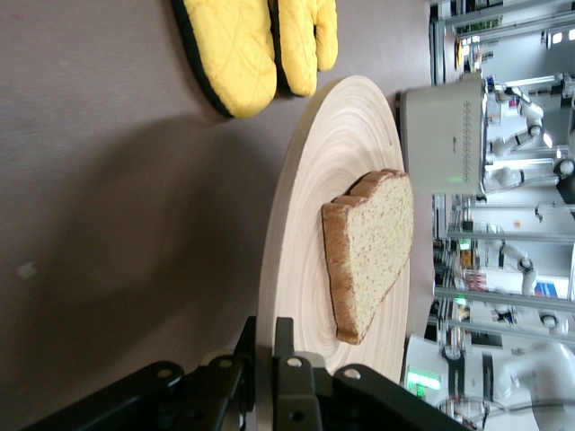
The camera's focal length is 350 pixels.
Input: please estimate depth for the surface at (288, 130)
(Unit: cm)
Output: About 34.0 centimetres
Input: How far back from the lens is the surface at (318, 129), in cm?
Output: About 18.2 centimetres
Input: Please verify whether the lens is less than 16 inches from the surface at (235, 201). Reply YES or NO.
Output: YES
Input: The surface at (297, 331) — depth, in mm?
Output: About 192 millimetres
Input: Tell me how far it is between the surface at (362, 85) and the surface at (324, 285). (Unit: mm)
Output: About 132 millimetres
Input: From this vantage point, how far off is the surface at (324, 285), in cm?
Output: About 22.0 centimetres
